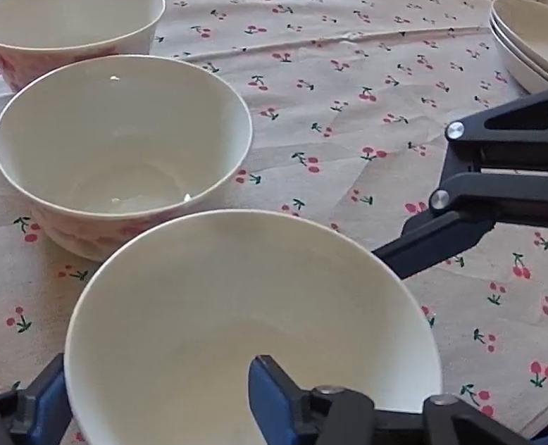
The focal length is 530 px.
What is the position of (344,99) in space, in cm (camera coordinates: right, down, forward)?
(4.8, -8.0, 33.9)

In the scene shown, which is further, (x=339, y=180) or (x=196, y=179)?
(x=339, y=180)

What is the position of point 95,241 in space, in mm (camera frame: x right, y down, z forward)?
(-66, 7, 188)

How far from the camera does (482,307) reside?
0.24m

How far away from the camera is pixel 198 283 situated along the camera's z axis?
0.17 m

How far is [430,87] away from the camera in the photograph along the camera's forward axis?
371 mm

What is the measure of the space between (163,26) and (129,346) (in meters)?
0.29

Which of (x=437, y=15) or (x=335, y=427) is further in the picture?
(x=437, y=15)

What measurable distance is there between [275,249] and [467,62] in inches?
12.82

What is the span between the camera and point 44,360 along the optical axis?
0.18 m

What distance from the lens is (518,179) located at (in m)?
0.16

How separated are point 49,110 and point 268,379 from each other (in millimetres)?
168

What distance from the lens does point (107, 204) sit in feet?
0.80

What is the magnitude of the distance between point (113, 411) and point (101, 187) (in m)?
0.14

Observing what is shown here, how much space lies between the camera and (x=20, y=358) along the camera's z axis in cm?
18.4

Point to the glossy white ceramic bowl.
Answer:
[251,348]

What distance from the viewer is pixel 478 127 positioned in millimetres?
174
